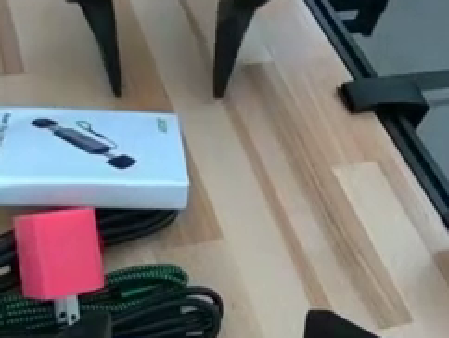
**Question:** Does the red block fit in 0.6 inches of space side to side?
**Answer:** no

